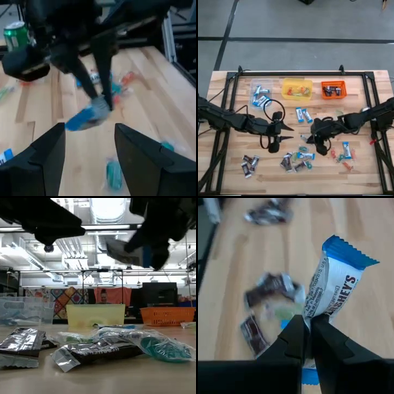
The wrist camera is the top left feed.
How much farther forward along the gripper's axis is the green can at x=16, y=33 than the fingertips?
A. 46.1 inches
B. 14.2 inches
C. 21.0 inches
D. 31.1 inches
B

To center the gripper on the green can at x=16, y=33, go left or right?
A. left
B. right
A

